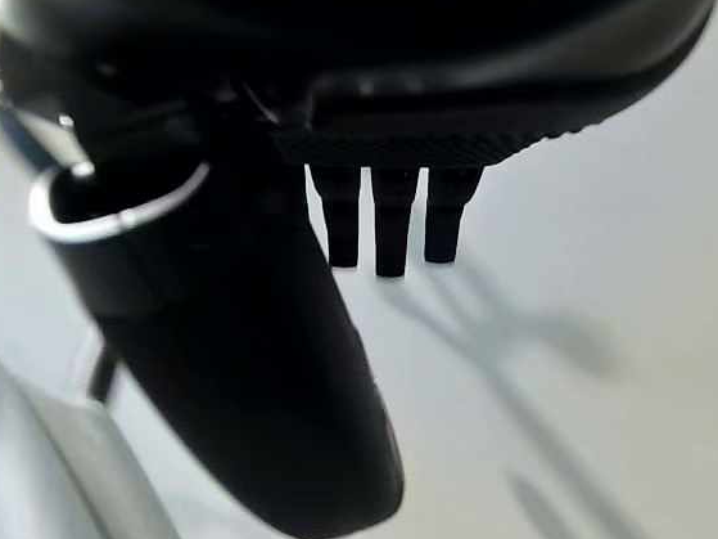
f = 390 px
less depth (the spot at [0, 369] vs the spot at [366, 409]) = spot at [366, 409]
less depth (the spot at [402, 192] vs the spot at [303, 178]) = spot at [303, 178]
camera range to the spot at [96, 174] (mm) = 65
